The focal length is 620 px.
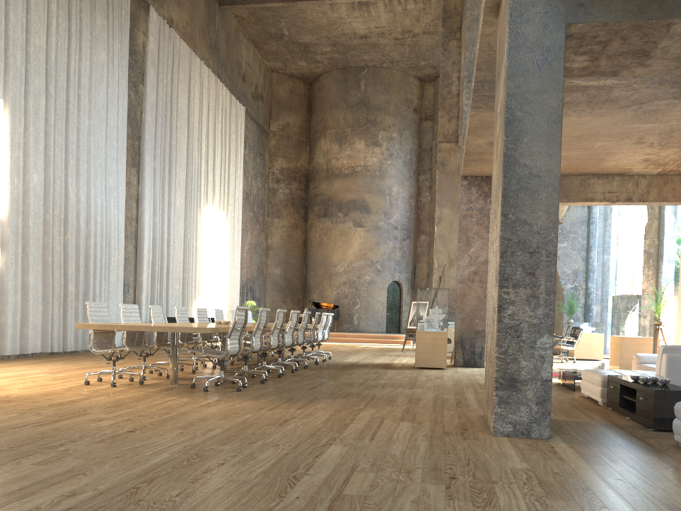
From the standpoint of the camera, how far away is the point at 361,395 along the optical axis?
7.28 metres

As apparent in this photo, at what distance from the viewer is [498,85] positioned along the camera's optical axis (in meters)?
5.93

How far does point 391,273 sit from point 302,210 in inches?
204

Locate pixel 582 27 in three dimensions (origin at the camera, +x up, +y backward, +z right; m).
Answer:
(1.78, -5.18, 1.91)

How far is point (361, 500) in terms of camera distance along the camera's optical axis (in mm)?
2974

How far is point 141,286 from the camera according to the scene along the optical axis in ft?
51.8

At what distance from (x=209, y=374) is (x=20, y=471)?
6.07m

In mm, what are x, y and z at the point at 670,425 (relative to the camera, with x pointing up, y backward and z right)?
(-1477, -5277, 2875)

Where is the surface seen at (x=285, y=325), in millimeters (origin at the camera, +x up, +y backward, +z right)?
(-1189, -10430, -931)

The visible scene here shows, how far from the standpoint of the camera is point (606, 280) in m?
27.6

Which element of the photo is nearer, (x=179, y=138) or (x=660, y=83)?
(x=660, y=83)

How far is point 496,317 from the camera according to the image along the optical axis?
16.3ft

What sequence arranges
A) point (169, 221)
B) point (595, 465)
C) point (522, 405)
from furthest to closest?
point (169, 221), point (522, 405), point (595, 465)

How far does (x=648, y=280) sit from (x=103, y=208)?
13.5 metres

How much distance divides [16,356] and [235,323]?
6.26 meters

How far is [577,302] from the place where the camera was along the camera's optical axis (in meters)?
18.3

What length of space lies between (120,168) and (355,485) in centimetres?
1317

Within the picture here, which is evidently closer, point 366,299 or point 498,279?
point 498,279

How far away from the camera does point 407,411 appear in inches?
238

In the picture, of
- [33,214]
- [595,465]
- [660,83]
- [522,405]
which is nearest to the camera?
[595,465]

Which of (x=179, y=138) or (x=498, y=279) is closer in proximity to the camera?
(x=498, y=279)

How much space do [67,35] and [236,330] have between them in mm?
8582

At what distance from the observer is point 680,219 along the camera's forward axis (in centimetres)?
2860
